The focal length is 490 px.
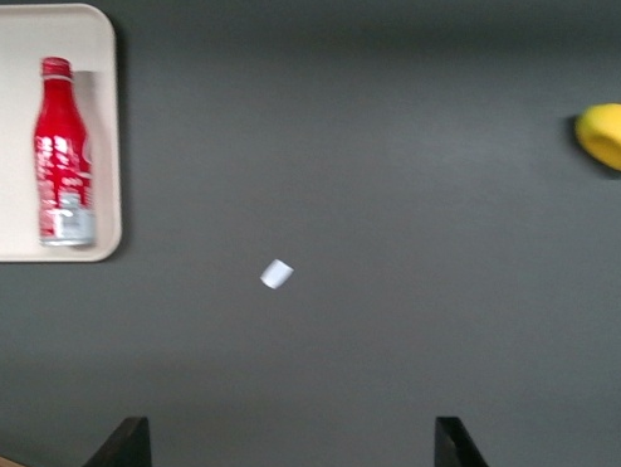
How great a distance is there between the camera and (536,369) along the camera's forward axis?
0.51m

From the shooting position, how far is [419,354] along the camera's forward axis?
517mm

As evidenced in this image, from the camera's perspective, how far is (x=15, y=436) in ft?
1.75

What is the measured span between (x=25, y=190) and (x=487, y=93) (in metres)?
0.51

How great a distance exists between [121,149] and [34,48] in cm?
14.4

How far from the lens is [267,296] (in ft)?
1.72

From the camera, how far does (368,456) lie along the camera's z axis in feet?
1.70

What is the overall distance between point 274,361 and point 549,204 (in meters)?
0.34

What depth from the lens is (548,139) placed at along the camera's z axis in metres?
0.51

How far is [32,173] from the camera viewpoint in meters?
0.54

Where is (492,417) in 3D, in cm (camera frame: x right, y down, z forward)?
(19.8, 20.1, 51.4)

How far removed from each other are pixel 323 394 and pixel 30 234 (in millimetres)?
367

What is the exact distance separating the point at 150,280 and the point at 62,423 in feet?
0.63

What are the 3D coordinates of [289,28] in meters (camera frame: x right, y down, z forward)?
(-0.022, -0.216, 0.524)

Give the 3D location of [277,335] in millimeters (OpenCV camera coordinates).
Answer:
(-36, 111, 522)

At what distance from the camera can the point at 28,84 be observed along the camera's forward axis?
21.12 inches

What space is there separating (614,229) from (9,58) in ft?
2.22

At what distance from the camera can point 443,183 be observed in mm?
517
